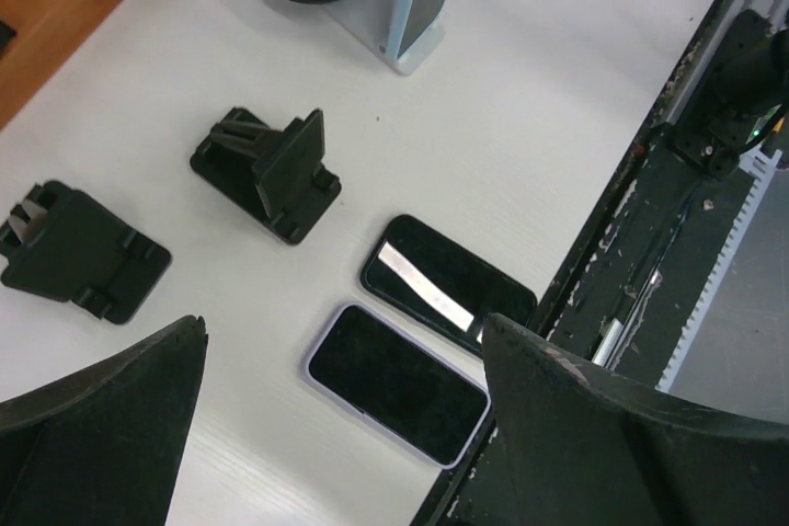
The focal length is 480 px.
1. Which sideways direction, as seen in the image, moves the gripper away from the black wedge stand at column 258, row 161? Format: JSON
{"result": "right"}
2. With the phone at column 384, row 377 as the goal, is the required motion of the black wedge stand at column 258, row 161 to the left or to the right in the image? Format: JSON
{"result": "right"}
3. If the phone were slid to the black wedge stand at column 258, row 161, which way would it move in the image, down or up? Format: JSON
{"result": "up"}
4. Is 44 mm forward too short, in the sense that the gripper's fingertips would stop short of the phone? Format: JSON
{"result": true}
